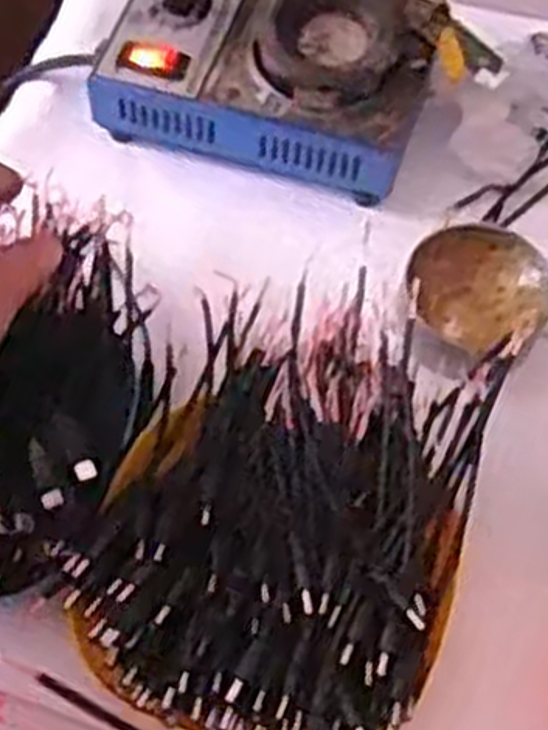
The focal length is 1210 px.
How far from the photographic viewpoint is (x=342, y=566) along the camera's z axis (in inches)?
17.03

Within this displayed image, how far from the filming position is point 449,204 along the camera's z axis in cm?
58.6

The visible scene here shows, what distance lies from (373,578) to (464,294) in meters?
0.17

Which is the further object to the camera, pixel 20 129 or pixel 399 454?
pixel 20 129

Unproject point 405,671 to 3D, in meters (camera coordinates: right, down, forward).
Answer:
(0.046, 0.108, 0.423)

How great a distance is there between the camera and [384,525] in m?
0.45

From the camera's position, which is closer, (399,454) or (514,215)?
(399,454)

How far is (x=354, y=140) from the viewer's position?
22.29 inches

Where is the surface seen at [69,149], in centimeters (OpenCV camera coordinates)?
(-10.1, -10.5, 59.8)

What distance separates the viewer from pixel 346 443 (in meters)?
0.46

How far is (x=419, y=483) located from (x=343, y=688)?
0.09 m

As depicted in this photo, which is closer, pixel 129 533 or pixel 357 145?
pixel 129 533

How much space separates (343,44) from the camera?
56.2cm

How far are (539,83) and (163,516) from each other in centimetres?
30.5

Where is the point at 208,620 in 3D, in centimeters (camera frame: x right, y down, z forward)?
(-2.2, 8.8, 40.9)

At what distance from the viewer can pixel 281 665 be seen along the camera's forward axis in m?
0.41

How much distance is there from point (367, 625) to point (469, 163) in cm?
24.8

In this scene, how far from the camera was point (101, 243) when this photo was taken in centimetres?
50.8

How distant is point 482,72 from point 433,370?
15.8 cm

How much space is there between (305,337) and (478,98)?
16.3 centimetres

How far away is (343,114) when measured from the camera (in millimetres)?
560
